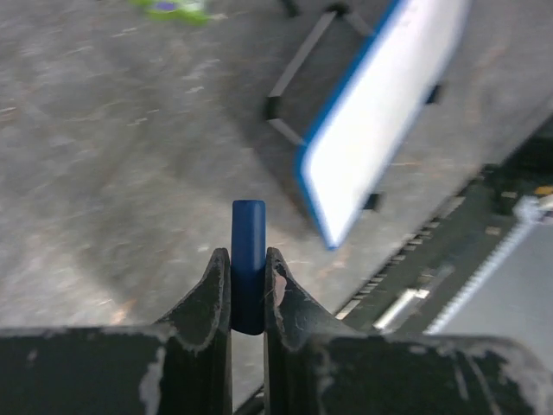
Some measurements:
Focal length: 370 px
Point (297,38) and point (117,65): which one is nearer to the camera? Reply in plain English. Pretty sure it's point (117,65).
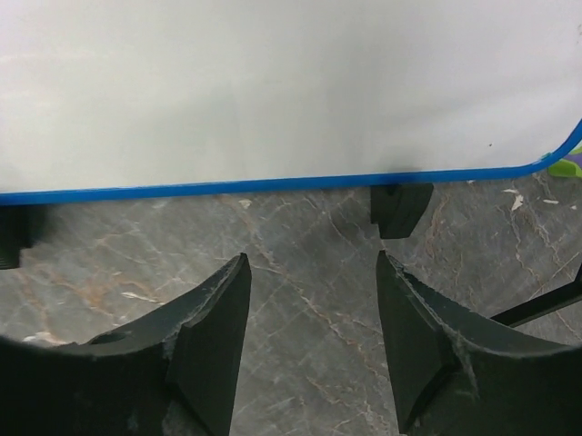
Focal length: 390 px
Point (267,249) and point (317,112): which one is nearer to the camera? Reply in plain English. Pretty sure it's point (317,112).
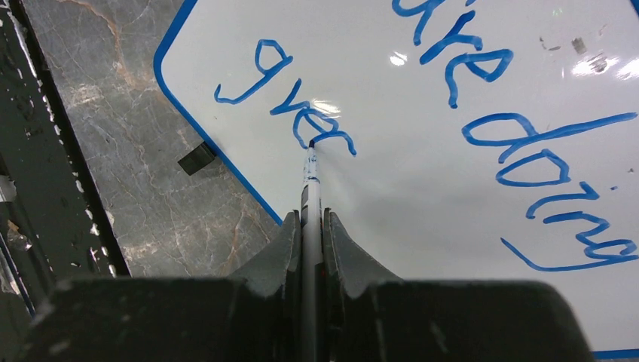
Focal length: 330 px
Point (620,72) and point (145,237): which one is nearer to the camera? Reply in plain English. Pretty sure it's point (620,72).
